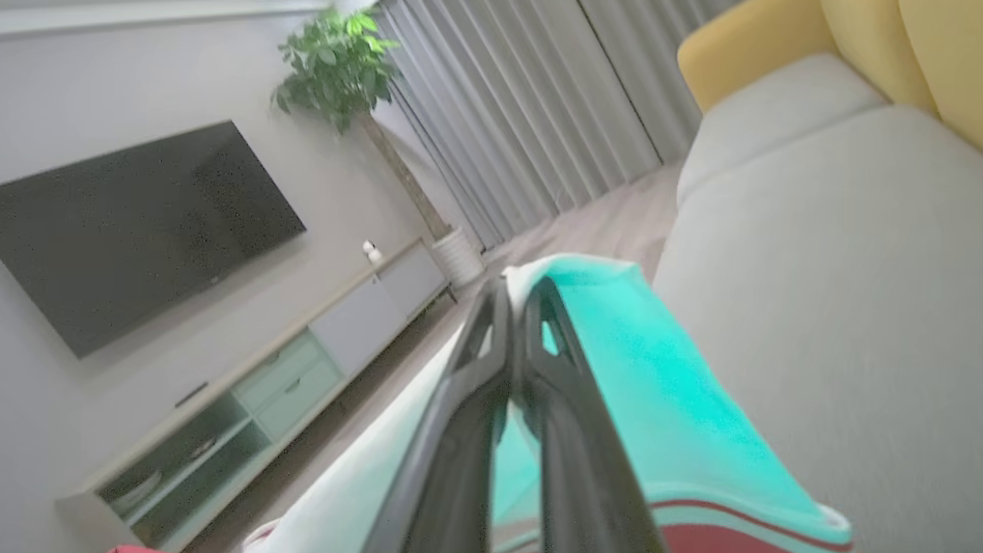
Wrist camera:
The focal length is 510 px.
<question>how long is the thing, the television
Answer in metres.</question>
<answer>1.23</answer>
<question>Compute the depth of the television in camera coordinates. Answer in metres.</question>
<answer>2.20</answer>
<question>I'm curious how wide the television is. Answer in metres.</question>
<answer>0.74</answer>
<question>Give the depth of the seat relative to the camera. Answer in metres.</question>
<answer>0.54</answer>
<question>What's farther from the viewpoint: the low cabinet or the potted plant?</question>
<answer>potted plant</answer>
